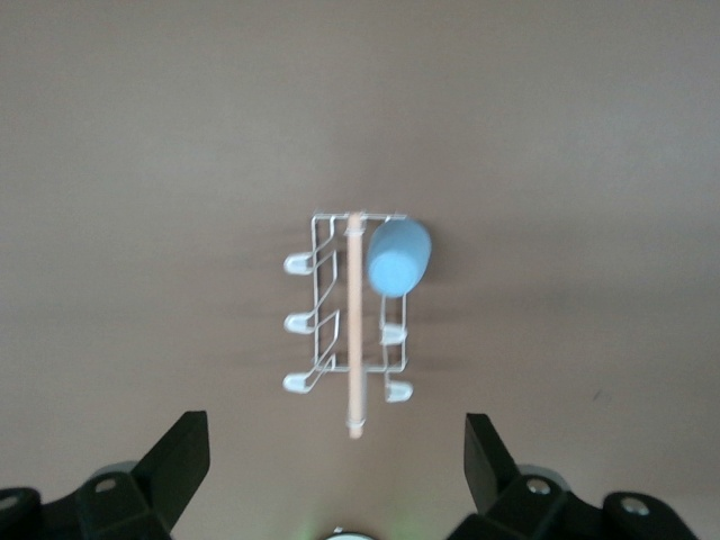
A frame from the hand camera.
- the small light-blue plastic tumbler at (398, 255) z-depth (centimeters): 46.1
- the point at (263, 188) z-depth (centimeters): 61.3
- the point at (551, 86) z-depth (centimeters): 57.3
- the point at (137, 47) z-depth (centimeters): 58.1
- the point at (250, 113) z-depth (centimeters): 59.4
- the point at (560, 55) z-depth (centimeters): 56.6
